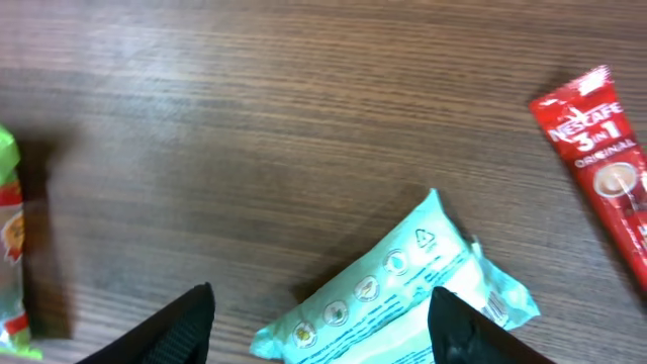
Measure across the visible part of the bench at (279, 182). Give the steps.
True span ≈ 32.5 cm
Opposite edges: (24, 182), (571, 182)
Span in the image = 571 − 24 = 547 px
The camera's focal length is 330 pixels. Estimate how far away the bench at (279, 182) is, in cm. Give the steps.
Distance = focal length × true span / span in the image = 330 × 32.5 / 547 = 19.6 cm
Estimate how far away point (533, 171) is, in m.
0.173
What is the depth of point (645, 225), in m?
0.159
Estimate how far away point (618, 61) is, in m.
0.166
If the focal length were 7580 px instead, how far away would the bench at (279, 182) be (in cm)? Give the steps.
Distance = focal length × true span / span in the image = 7580 × 32.5 / 547 = 450.4 cm
